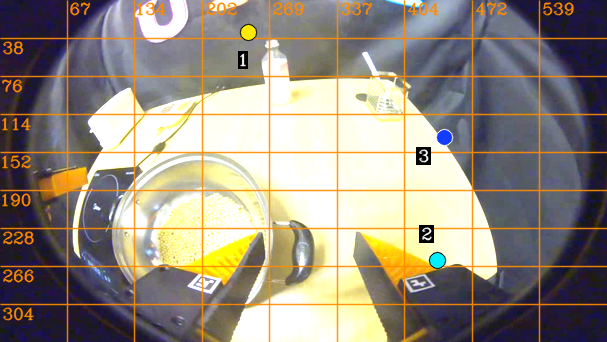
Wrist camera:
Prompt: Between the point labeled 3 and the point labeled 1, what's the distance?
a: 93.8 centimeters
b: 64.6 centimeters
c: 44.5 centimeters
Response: a

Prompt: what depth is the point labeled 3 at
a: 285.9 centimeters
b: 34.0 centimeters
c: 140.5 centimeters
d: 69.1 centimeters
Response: d

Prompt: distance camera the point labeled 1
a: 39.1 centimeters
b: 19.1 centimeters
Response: a

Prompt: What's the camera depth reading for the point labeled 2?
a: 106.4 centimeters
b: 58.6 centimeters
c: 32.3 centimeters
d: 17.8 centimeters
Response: d

